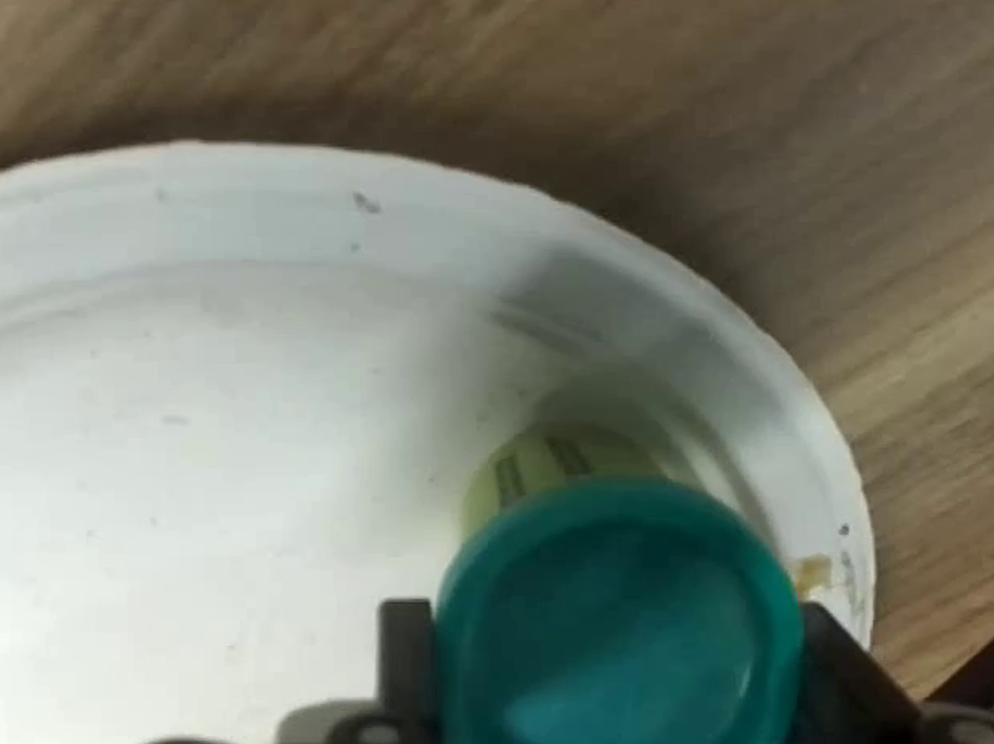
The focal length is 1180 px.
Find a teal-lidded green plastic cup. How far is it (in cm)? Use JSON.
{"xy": [617, 611], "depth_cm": 15.4}
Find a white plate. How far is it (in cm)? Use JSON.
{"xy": [37, 477], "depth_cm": 18.7}
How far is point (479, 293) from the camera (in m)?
0.171
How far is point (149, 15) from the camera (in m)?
0.155
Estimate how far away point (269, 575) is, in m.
0.205
